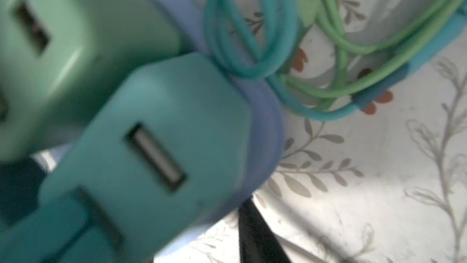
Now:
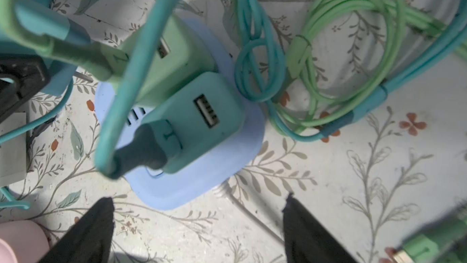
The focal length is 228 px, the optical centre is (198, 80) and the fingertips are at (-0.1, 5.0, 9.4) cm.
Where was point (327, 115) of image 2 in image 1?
[368, 73]
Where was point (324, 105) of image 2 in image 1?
[360, 57]
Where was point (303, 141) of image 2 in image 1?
[334, 119]
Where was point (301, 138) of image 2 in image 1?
[330, 115]
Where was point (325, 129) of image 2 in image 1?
[365, 94]
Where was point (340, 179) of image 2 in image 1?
[398, 165]
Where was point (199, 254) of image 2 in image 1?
out of view
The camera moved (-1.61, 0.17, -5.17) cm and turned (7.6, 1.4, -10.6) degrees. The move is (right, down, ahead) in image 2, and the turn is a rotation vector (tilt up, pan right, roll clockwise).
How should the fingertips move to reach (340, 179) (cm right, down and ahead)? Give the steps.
In image 1: (398, 165)
Lens distortion: small
With the camera's turn undone = (398, 165) rotated by (-7.6, -1.4, 10.6) degrees = (380, 237)
Parallax in y = 237 - 179 = 58 px
Pixels from centre = 237 - 80 = 157 px
Depth = (focal length × move down - pixels from centre × move ahead) / parallax = (228 × 0.17 - 157 × (-5.17)) / 58 = (38.76 - (-811.69)) / 58 = 850.45 / 58 = 14.7 cm
Right of the camera ≈ 9.2 cm
Down from the camera ≈ 6.0 cm
Offset = (right, down, depth) - fingertips = (9.2, 6.0, 14.7) - (-0.1, 5.0, 9.4) = (9.3, 1.0, 5.3) cm
If I closed now, would that point be between the fingertips? no
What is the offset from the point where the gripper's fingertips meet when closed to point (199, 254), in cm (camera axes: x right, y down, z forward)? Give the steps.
In image 1: out of view, so can't triangulate
Depth by eye ≈ 16.4 cm
Right of the camera ≈ 0.1 cm
Down from the camera ≈ 11.7 cm
Offset = (right, down, depth) - fingertips = (0.1, 11.7, 16.4) - (-0.1, 5.0, 9.4) = (0.2, 6.7, 7.0) cm
If I closed now, would that point be between the fingertips? no
